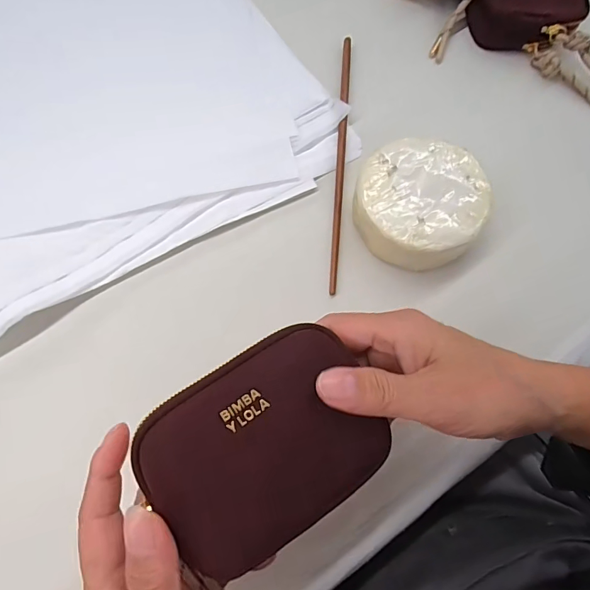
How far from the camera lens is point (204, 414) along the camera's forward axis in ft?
0.64

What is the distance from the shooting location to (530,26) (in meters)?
0.37

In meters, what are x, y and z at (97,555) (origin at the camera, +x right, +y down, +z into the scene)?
(-0.088, 0.116, 0.186)

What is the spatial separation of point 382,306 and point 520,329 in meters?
0.11

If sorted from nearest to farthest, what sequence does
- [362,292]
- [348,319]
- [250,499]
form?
[250,499] → [348,319] → [362,292]

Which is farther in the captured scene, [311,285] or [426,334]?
[311,285]

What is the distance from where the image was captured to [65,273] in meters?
0.31

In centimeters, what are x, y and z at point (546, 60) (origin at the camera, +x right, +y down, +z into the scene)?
(22.2, -20.8, 36.9)

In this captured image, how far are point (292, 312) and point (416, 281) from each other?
9.7cm

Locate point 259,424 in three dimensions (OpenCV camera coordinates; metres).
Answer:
(-0.016, 0.060, 0.193)

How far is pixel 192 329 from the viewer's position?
0.33 metres

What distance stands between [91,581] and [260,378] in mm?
114

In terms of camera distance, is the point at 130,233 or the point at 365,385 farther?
the point at 130,233

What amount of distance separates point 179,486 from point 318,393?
7.5 cm

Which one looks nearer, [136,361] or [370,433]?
[370,433]

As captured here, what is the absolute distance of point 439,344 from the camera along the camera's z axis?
0.655 ft

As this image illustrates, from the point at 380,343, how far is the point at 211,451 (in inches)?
3.81

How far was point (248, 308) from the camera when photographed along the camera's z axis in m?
0.33

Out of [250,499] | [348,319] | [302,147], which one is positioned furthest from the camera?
[302,147]

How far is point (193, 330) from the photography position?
1.083 feet

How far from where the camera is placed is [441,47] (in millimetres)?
383

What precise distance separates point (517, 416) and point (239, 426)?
127 mm

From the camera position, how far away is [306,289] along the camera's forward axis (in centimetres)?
32.1
